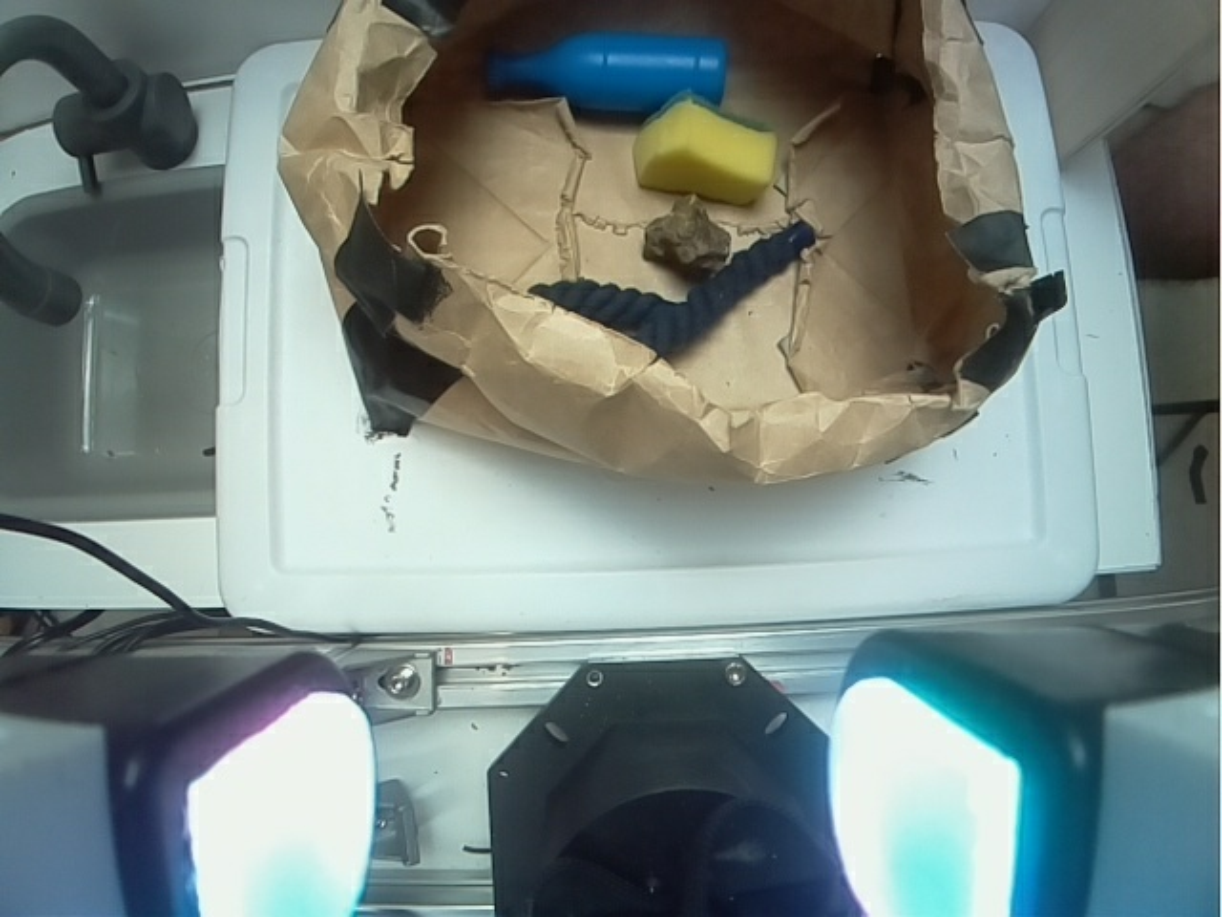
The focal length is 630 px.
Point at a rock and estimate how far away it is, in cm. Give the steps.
Location: (688, 235)
Endpoints: (661, 217), (709, 271)
Apparent size = sqrt((709 - 661)**2 + (271 - 217)**2) = 72 px
Real size ~ 3.3 cm
Distance from the camera = focal length * real size / apparent size = 630 * 3.3 / 72 = 28.9 cm
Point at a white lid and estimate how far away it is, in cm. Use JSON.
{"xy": [632, 543], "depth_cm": 28.5}
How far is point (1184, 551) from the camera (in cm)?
27.8
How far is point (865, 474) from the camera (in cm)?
28.5
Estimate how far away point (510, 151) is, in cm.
30.0
